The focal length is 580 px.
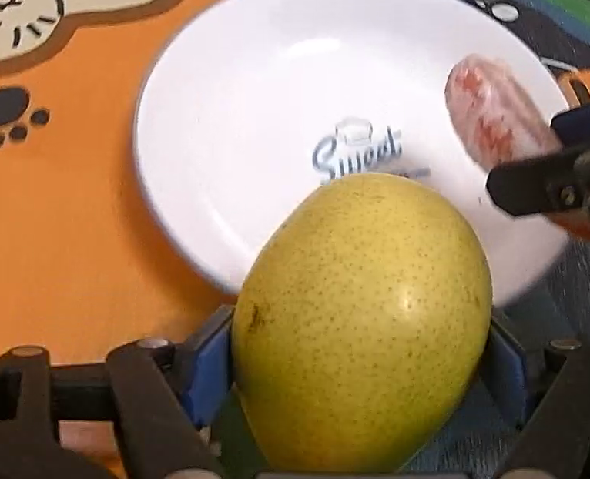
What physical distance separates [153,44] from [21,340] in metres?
0.185

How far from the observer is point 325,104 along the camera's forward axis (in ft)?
0.943

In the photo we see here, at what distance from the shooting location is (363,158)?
0.275m

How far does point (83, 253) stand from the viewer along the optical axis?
0.825ft

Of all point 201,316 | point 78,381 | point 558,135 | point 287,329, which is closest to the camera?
point 78,381

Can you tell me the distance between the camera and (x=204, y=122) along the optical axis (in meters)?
0.263

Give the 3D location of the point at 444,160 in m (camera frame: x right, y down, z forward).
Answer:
(0.074, -0.039, 0.276)

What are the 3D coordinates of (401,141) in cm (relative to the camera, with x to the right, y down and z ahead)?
(5.3, -4.9, 28.1)

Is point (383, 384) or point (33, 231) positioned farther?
point (33, 231)

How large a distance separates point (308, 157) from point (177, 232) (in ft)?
0.284

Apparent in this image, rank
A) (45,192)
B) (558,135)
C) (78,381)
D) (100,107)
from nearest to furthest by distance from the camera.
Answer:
(78,381)
(558,135)
(45,192)
(100,107)

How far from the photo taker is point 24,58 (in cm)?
31.0

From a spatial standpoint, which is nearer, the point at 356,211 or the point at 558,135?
the point at 356,211

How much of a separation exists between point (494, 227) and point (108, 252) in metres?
0.177

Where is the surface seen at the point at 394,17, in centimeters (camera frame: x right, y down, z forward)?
(5.4, -12.2, 29.6)

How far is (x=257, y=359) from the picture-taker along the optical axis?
119mm

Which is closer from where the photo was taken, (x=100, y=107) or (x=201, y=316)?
(x=201, y=316)

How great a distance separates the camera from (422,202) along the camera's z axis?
0.126m

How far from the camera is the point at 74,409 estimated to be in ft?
0.297

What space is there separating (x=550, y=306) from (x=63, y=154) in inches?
9.87

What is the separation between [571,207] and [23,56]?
12.23 inches

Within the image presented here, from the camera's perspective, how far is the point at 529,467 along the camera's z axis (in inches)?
2.53

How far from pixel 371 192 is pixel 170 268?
14.4 cm
